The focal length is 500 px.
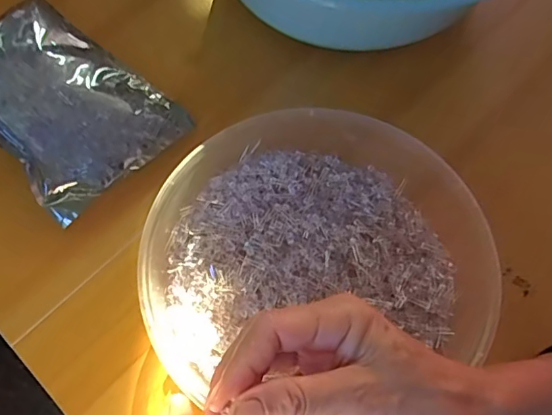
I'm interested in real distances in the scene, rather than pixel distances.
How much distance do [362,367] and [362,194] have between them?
0.569 feet

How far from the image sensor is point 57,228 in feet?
1.170

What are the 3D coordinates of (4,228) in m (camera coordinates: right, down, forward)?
(-0.204, 0.015, 0.352)

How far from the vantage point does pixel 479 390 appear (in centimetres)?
24.7

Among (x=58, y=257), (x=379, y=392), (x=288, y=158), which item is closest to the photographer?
(x=379, y=392)

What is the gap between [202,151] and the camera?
1.162ft

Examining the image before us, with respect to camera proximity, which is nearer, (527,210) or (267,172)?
(267,172)

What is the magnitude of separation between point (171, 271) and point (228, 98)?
0.542 feet

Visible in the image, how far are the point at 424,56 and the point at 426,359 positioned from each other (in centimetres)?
28.3

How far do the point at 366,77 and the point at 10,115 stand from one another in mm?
285

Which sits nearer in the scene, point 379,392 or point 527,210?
point 379,392

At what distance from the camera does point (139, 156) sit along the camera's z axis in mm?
381

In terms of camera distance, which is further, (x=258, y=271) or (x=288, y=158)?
(x=288, y=158)

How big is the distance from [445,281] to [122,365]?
0.234 meters

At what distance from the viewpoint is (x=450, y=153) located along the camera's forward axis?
429mm

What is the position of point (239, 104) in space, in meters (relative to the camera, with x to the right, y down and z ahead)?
(-0.032, -0.086, 0.434)

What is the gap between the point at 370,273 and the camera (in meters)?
0.363

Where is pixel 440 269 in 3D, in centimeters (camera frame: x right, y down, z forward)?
(11.4, 4.5, 36.6)

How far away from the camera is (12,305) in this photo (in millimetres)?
339

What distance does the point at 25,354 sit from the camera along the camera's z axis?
1.073 feet

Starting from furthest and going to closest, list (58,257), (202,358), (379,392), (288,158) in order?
(288,158) > (58,257) > (202,358) > (379,392)

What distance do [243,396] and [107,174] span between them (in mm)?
218

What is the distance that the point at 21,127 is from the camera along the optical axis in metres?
0.366
